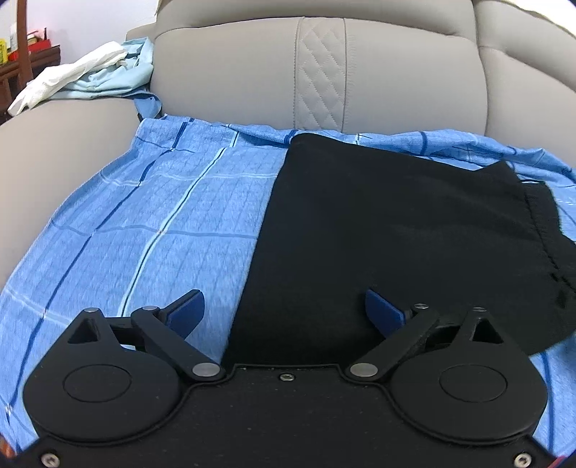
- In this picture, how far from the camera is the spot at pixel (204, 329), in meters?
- Roughly 0.157 meters.
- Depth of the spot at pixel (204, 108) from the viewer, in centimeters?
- Roughly 44.4 centimeters.
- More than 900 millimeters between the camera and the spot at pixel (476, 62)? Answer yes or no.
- No.
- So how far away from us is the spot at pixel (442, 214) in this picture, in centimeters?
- Roughly 20.3 centimeters.
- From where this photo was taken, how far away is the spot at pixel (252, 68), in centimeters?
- Roughly 40.4 centimeters.
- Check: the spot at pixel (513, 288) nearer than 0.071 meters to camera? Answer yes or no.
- No.
